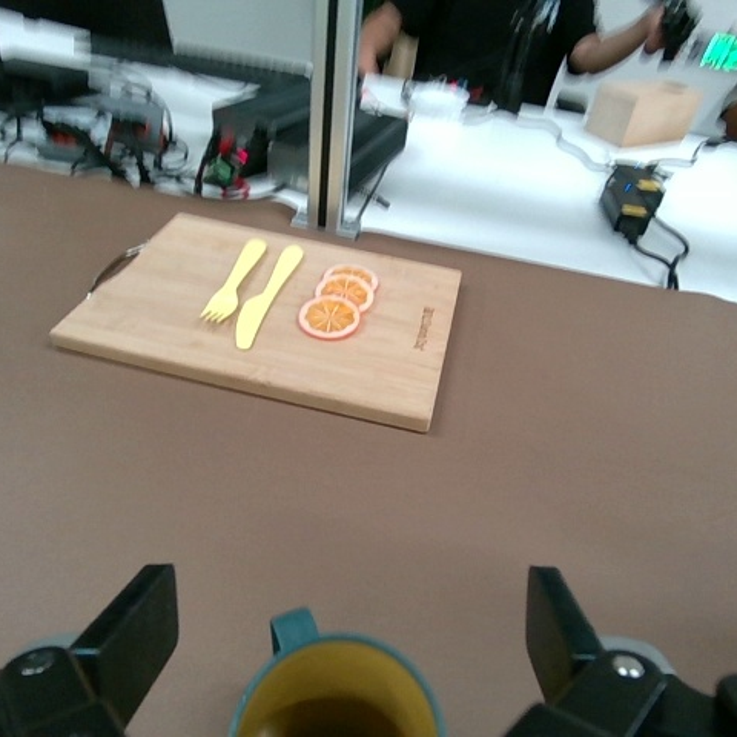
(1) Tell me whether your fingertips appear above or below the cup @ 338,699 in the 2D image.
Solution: In the 2D image, the fingertips are above the cup @ 338,699.
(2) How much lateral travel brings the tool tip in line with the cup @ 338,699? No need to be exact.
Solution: 1 cm to the left to line up with the cup @ 338,699.
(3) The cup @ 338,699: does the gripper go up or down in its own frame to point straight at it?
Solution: To aim directly at the cup @ 338,699, the end effector must shift, in its own frame, down.
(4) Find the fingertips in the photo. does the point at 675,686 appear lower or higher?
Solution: In the photo, the point at 675,686 appears lower than the fingertips.
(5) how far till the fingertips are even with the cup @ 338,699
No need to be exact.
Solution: 8 cm.
